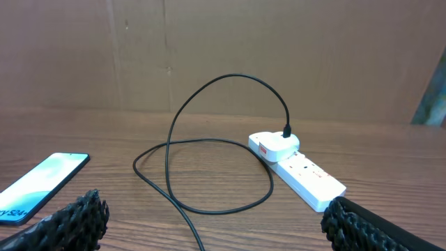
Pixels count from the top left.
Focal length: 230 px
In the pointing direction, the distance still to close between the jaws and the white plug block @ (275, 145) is 26.7 cm.
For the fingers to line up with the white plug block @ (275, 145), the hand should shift 9.2 cm right.
